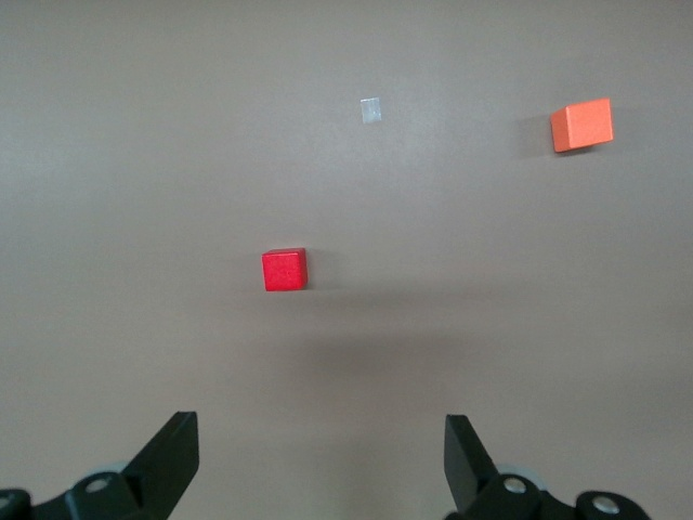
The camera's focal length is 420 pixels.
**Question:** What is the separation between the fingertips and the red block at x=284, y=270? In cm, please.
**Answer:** About 38.7 centimetres

